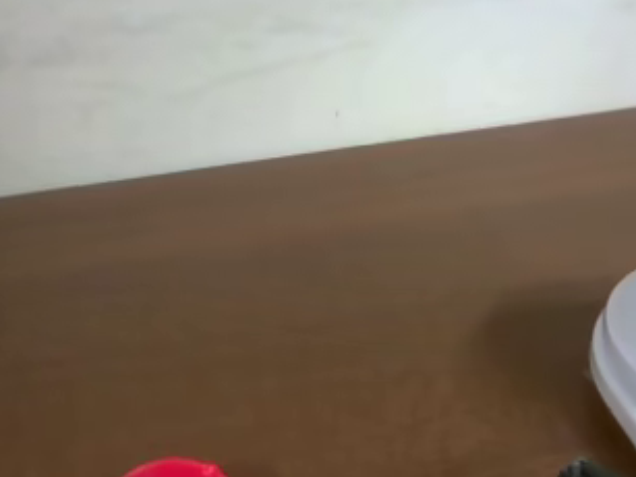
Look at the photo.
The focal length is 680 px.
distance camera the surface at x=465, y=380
About 35.9 cm
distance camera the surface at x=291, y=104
About 61.0 cm
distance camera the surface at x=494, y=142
About 63.0 cm
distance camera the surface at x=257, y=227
About 51.9 cm
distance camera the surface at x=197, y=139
About 60.8 cm
